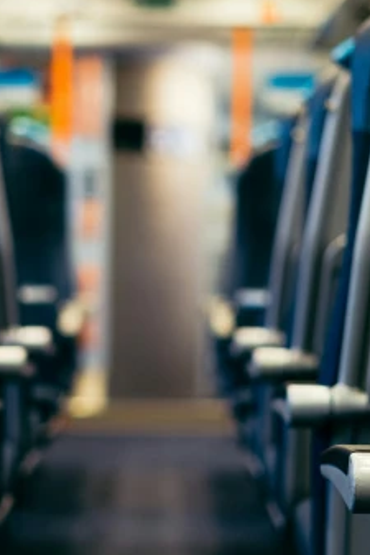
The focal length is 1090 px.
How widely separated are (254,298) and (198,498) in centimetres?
105

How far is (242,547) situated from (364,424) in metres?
1.64

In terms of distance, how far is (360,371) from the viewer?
95.2 inches

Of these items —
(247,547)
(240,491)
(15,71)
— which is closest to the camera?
(247,547)

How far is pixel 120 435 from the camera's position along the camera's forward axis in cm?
654

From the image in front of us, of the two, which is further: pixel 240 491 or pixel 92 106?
pixel 92 106

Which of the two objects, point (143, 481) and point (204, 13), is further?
point (204, 13)

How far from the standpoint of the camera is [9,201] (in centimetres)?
480

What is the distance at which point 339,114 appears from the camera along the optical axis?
113 inches

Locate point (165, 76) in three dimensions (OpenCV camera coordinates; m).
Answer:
(-0.17, -1.76, 9.55)

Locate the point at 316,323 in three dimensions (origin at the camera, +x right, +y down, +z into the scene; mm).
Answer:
(387, 135, 3243)

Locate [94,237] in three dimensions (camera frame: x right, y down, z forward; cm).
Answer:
(-83, -36, 992)

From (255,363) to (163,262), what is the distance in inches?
245

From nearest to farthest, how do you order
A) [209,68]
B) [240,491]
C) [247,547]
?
[247,547]
[240,491]
[209,68]

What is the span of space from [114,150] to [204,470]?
177 inches

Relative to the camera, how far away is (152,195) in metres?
9.47

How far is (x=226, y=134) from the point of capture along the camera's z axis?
9766 mm

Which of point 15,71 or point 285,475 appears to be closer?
point 285,475

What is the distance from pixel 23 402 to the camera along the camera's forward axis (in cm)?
452

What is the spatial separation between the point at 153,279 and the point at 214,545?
5.57 metres

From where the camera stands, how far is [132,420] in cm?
710

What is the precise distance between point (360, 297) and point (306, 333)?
0.94 metres

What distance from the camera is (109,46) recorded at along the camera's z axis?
9.61 m
